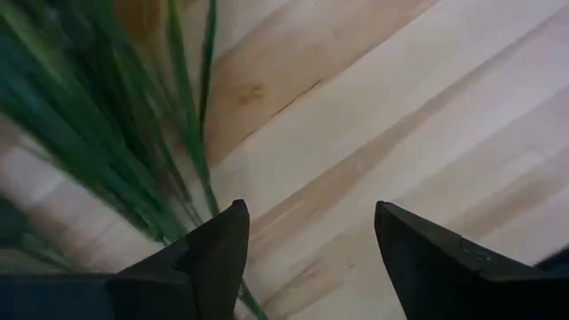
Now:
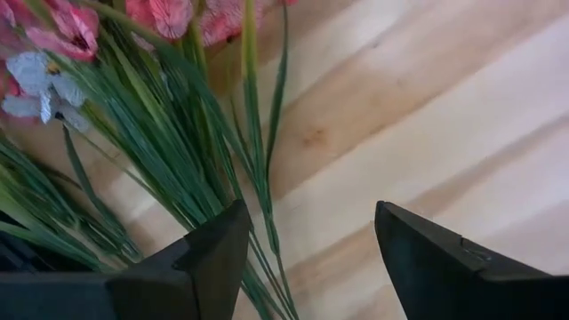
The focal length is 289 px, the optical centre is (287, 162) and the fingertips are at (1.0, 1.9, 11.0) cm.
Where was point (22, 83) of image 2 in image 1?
out of view
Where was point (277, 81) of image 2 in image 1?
[205, 31]
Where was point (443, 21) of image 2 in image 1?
out of view
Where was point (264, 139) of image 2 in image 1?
[195, 98]
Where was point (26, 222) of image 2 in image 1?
out of view
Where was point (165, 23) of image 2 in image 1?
out of view
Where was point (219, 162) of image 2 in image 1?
[142, 124]
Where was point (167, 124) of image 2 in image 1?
[68, 78]
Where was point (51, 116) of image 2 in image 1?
out of view
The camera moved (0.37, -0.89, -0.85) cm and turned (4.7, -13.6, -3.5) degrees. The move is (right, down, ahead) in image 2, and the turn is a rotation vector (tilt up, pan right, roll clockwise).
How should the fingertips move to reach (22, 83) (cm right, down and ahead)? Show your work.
Same point in image 1: out of view, so can't triangulate
Depth by eye ~ 14.2 cm
Right of the camera ~ -13.2 cm
Down from the camera ~ -4.0 cm
From the fingertips = (right, down, depth) - fingertips = (-13.2, -4.0, 14.2) - (1.0, 1.9, 11.0) = (-14.2, -5.9, 3.2) cm
Is that point where the fingertips would close? no
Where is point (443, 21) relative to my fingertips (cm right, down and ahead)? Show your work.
Same point in image 1: out of view, so can't triangulate
Depth by eye ~ 13.3 cm
Right of the camera ~ 7.3 cm
Down from the camera ~ -6.6 cm
From the fingertips = (right, down, depth) - fingertips = (7.3, -6.6, 13.3) - (1.0, 1.9, 11.0) = (6.3, -8.5, 2.3) cm
Is that point where the fingertips would close? no
